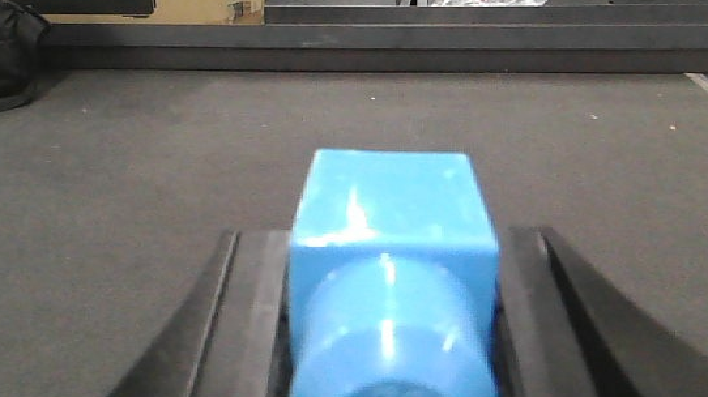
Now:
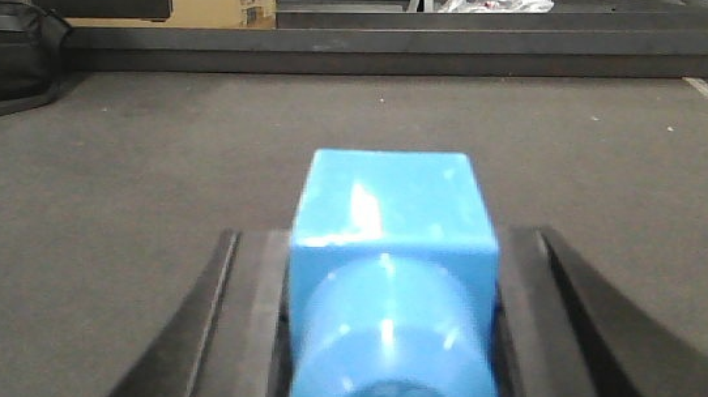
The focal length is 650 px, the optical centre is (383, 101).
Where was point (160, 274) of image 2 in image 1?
[136, 289]
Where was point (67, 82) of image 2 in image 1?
[47, 81]
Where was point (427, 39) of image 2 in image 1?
[420, 34]
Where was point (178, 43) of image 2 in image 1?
[162, 40]
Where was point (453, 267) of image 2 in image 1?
moved
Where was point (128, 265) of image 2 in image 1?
[103, 279]
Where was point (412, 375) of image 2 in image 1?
moved
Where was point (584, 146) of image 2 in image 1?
[583, 146]
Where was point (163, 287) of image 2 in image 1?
[140, 303]
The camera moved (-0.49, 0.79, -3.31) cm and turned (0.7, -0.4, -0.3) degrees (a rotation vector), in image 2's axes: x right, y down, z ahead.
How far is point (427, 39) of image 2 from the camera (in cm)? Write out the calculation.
Same point in image 1: (420, 34)
Lens distortion: small
Corrected for the turn = (420, 34) rotated by (-0.7, 0.4, 0.3) degrees = (425, 42)
Disparity in y = 42 - 39 = 3 px, too small to triangulate
Estimated depth: about 102.9 cm
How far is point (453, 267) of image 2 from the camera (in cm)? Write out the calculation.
Same point in image 1: it moved, so can't triangulate
Estimated depth: about 8.8 cm
